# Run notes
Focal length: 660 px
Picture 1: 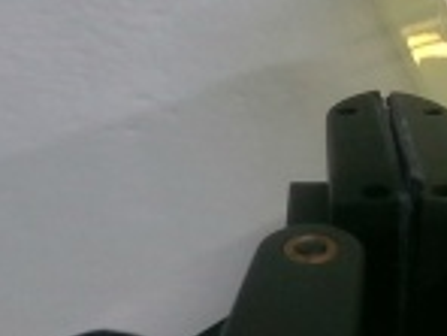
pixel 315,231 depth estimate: 7.9cm.
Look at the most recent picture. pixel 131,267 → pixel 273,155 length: 3.3cm.
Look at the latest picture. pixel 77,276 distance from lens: 11.1cm.
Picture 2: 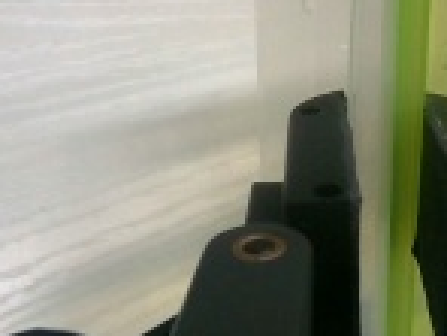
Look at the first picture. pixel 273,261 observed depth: 7.4cm.
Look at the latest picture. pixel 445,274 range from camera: 8.3cm.
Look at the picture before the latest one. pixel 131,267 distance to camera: 11.3cm.
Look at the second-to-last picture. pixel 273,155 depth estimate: 12.5cm.
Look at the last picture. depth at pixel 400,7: 9.8cm.
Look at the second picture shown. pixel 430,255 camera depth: 9.3cm.
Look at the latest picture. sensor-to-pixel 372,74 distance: 10.4cm.
